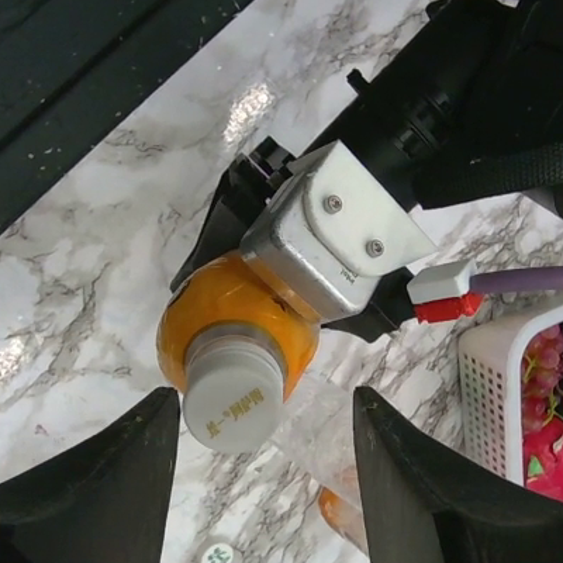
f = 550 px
Q1. Along the approach axis only, how far from the fingertips to the bottle at (237, 346)?
A1. 2.3 cm

Q2. Forward distance along the gripper's pointing direction, fingertips to the white cap at (234, 377)?
A2. 1.0 cm

Q3. What's the left-right separation from the fingertips to the bottle at (237, 346)?
A3. 0.9 cm left

